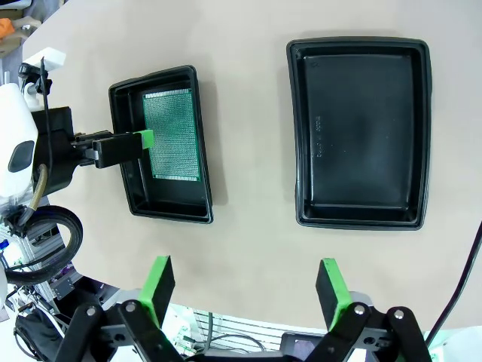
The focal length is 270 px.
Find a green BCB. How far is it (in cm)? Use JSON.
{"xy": [177, 132], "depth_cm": 33.6}
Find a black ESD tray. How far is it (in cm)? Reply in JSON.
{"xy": [169, 206], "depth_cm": 37.2}
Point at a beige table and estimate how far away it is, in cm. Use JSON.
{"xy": [248, 113], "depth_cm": 29.6}
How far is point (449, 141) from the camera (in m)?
0.221
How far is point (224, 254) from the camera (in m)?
0.379
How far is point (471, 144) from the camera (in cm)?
21.0
